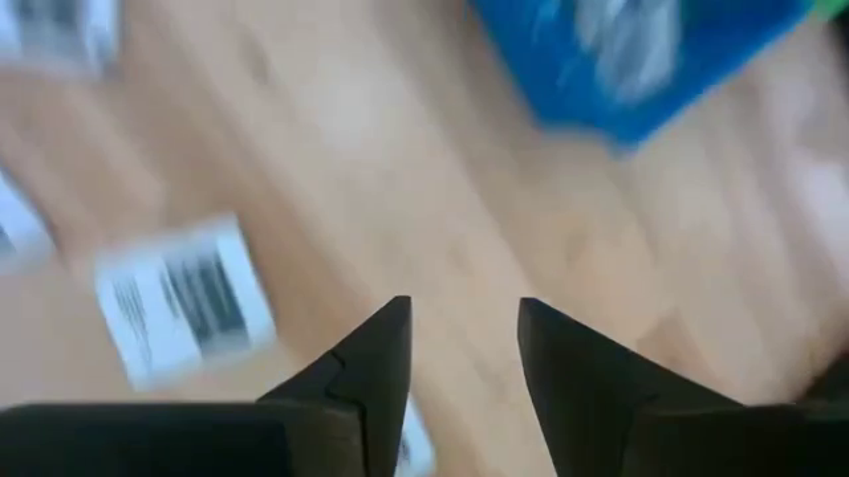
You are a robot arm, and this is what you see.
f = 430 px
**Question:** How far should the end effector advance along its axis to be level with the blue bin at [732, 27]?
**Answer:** approx. 11.5 centimetres

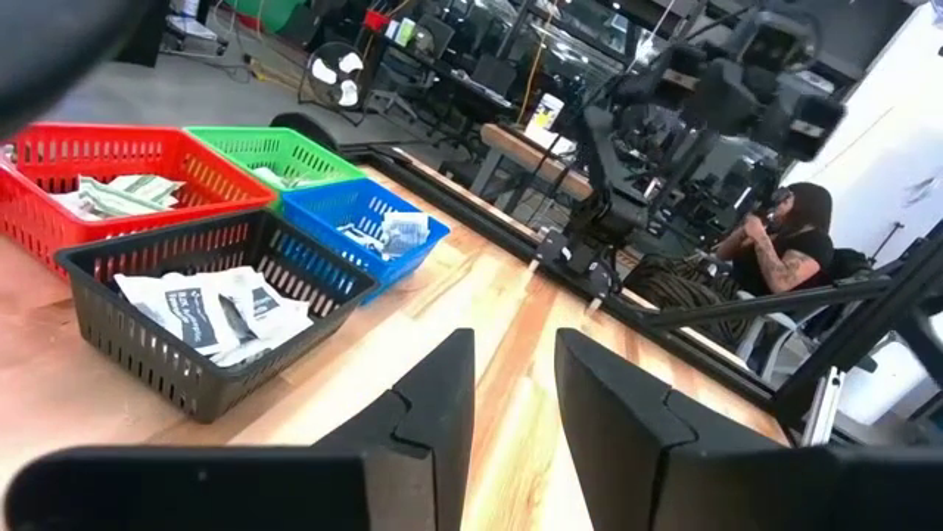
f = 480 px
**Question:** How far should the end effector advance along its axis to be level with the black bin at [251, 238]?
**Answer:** approx. 24.8 centimetres

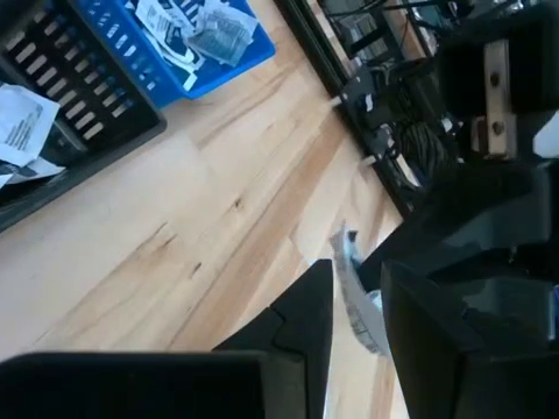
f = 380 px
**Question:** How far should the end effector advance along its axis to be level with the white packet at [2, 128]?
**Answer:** approx. 8.4 centimetres

